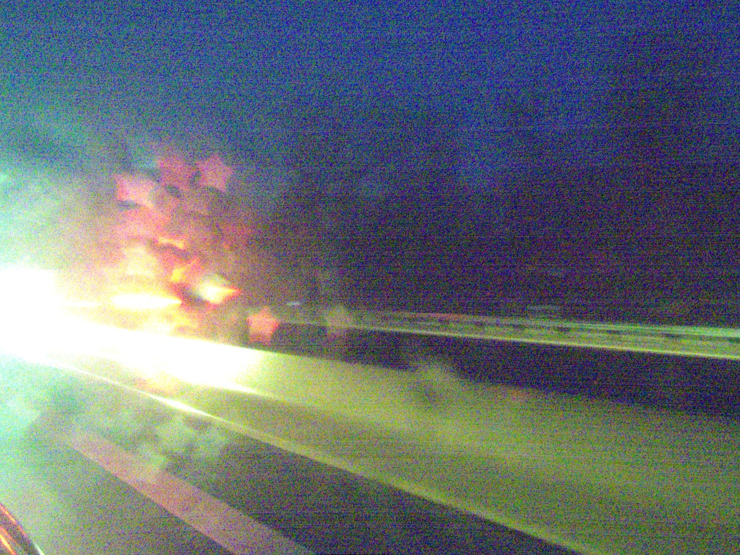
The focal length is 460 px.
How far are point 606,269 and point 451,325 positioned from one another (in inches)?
975

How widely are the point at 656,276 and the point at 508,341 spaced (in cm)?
2829

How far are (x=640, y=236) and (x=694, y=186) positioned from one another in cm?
428

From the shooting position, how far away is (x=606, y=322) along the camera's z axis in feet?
64.1

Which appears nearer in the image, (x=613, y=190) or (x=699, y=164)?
(x=699, y=164)

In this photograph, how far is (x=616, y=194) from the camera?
85.3ft

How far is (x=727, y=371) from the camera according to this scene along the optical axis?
11.2 feet

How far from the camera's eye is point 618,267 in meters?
26.7

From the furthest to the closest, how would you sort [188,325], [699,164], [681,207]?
[681,207], [699,164], [188,325]

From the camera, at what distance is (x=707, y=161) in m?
21.2

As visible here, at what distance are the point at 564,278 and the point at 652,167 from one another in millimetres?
15548

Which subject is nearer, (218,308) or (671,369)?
(671,369)

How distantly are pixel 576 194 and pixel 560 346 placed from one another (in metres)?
23.2

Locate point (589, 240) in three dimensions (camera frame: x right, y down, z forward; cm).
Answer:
(1216, -200, 2606)

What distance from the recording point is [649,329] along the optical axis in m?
18.6

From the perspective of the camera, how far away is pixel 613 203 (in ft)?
85.4

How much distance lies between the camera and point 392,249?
3601 centimetres

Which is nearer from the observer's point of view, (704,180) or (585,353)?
(585,353)

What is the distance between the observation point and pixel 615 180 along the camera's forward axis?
84.6 feet

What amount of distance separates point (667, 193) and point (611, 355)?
76.1 ft

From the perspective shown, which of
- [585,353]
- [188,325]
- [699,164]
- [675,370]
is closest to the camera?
[675,370]

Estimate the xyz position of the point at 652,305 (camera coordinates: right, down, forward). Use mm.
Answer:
(17051, 1630, 28463)

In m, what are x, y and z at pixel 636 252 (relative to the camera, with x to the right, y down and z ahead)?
(14.47, -1.34, 25.64)
